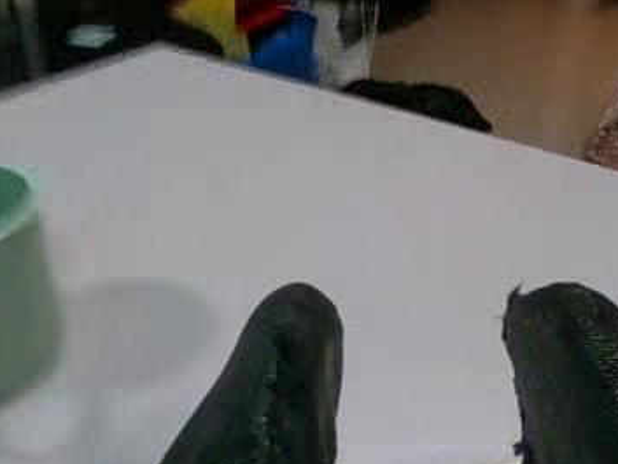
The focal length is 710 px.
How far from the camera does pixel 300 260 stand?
413 millimetres

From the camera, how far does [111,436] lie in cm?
30.3

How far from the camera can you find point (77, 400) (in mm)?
322

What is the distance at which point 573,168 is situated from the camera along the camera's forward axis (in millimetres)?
531

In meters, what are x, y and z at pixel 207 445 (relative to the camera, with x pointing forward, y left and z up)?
(0.069, 0.010, -0.020)

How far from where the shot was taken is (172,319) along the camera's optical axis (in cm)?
36.9

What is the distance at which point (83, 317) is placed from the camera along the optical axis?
1.217 ft

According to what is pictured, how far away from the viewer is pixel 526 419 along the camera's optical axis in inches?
3.53

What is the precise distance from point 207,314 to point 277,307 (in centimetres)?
28.5

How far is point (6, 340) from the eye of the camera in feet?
0.989

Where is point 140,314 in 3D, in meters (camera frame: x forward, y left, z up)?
(0.372, 0.085, -0.042)

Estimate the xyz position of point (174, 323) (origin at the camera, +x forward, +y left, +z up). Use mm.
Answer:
(366, 67, -46)

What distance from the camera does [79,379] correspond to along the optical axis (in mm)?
333
